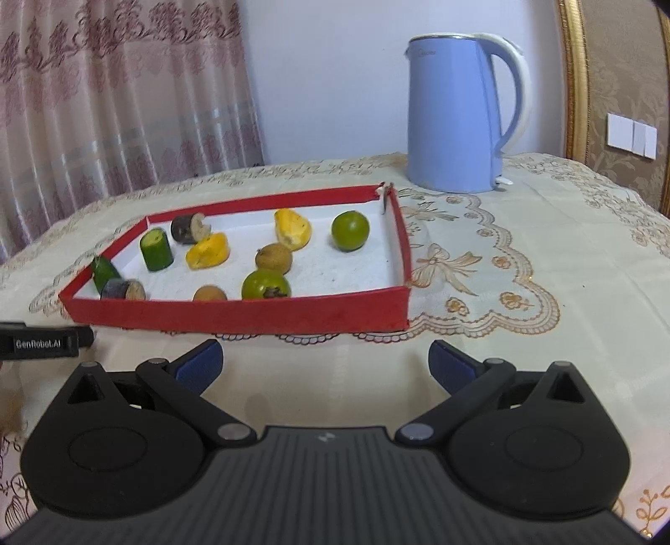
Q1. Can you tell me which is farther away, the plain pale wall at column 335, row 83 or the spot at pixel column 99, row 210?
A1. The plain pale wall at column 335, row 83.

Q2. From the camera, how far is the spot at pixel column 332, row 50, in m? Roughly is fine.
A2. Roughly 1.01 m.

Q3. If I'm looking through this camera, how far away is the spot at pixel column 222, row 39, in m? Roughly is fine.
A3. Roughly 1.07 m.

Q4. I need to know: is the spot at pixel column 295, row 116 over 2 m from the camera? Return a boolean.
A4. False

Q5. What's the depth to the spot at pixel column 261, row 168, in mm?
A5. Roughly 641 mm.

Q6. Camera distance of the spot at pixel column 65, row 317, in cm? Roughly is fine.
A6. Roughly 24 cm.

